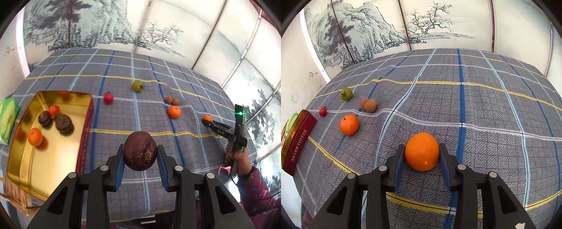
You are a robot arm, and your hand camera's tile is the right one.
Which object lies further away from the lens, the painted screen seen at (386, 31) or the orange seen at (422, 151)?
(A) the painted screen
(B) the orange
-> A
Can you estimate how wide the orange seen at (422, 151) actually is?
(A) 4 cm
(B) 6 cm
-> A
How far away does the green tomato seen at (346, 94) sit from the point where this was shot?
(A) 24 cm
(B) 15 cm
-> A
